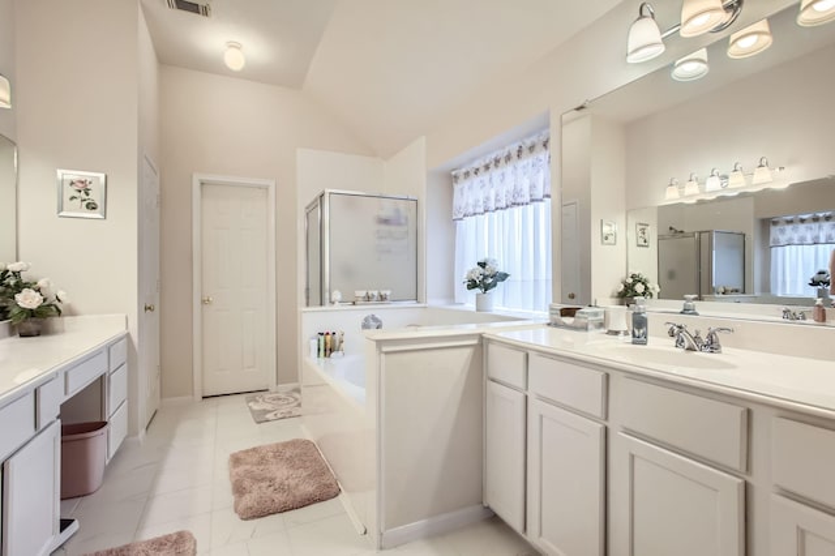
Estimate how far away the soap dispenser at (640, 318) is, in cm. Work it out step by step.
Edge pixels: (639, 296), (639, 344)
Physical size: about 19.8 cm
Size in pixels = 344 - 296 = 48 px
Focal length: about 390 px
Distance = focal length * physical size / size in pixels = 390 * 19.8 / 48 = 160.9 cm
